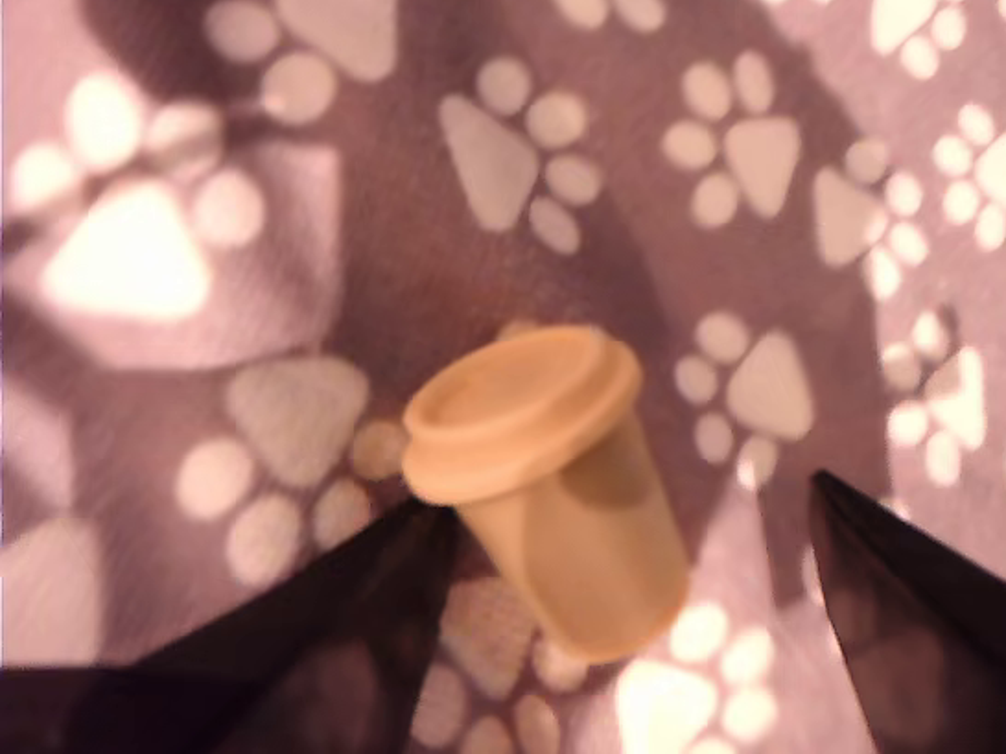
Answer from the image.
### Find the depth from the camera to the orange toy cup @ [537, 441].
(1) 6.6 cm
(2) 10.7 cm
2

